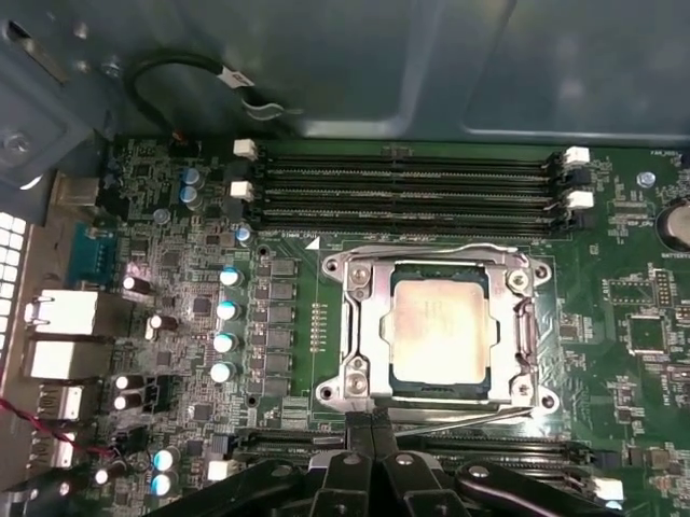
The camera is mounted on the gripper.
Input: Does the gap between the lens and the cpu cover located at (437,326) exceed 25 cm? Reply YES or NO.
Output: NO.
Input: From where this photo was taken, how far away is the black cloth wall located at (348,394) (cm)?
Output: Not in this picture.
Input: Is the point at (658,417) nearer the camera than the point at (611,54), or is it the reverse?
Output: point at (611,54)
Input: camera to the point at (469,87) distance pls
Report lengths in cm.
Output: 16.7
